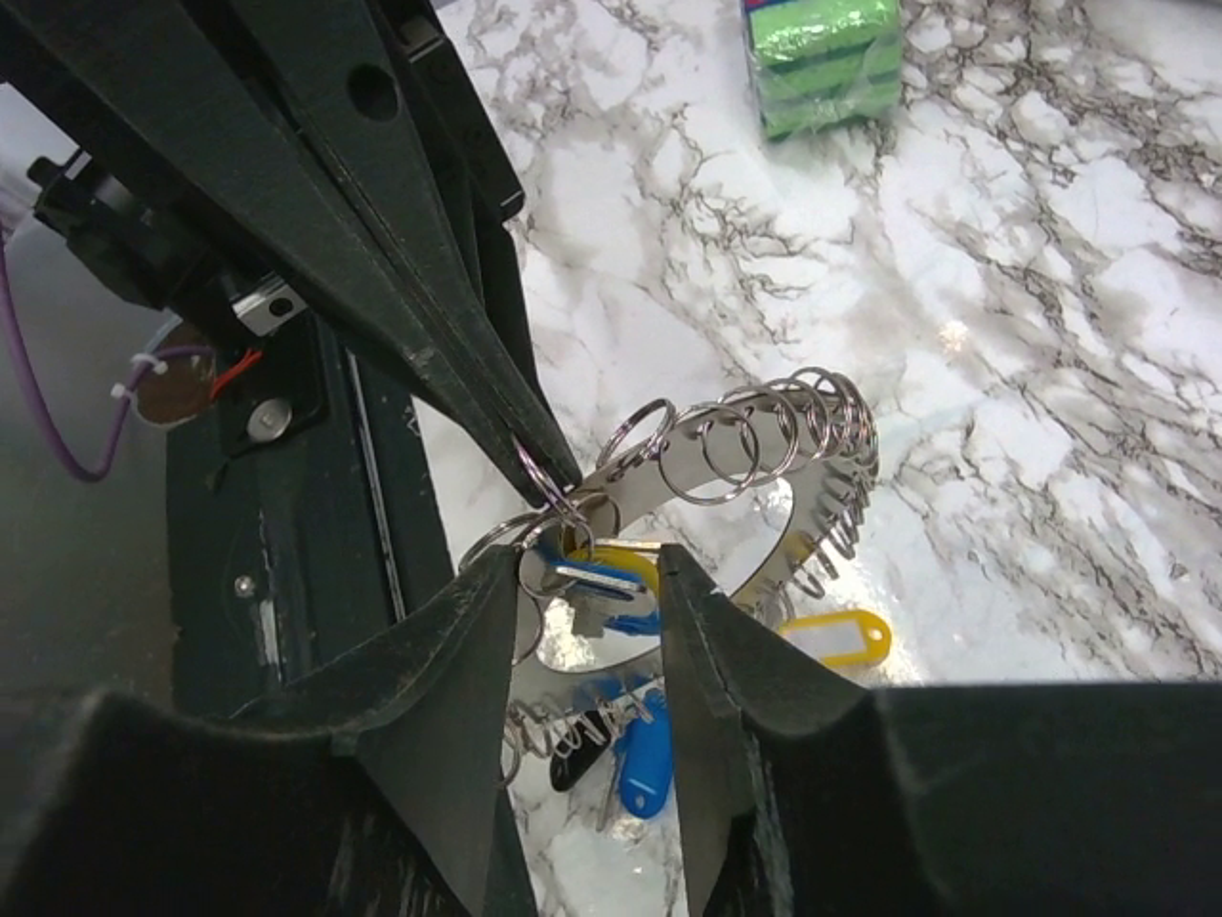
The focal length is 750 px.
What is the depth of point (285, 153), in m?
0.129
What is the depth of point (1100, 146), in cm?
36.7
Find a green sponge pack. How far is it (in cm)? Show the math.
Position in the image: (825, 56)
Opposite edges: (753, 69), (899, 53)
Size in pixels = √((899 − 753)² + (69 − 53)²) = 147 px
True size ≈ 7.4 cm
Distance from the camera = focal length × true size ÷ size in pixels = 750 × 7.4 ÷ 147 = 37.8 cm
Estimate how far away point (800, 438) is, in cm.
16.9
